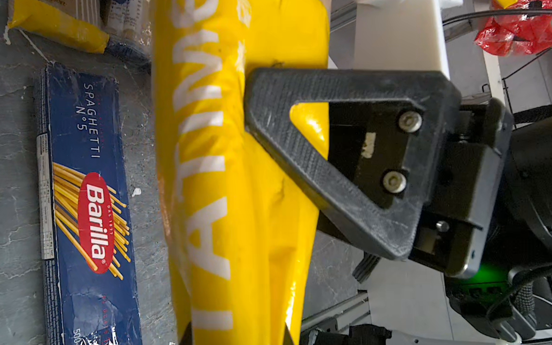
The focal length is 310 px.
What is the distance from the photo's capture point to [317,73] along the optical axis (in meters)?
0.094

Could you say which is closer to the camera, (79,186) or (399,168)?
(399,168)

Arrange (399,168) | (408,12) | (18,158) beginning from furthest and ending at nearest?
(18,158)
(408,12)
(399,168)

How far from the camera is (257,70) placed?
8.1cm

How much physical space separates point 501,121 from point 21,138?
332 millimetres

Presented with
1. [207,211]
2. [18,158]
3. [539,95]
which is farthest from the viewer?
[539,95]

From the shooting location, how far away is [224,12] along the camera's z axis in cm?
7.4

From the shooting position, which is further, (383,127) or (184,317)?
(383,127)

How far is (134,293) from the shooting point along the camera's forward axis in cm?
28.6

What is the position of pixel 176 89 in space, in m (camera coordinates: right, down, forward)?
(-0.024, -0.019, 0.072)

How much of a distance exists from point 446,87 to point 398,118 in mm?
21

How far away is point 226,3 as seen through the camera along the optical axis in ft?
0.245

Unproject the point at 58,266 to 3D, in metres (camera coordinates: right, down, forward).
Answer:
(-0.176, 0.071, 0.235)

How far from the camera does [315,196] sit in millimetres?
97

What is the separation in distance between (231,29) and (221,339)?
0.220 ft

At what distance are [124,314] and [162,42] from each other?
10.66 inches

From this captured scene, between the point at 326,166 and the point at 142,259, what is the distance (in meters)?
0.302

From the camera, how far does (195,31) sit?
72 mm

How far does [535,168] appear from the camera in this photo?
16.1 cm

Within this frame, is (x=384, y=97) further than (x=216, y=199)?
Yes

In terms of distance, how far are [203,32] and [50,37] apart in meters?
0.296

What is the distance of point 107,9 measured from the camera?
1.067 ft

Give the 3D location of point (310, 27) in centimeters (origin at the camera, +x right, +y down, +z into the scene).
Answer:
(1.0, -4.2, 9.7)
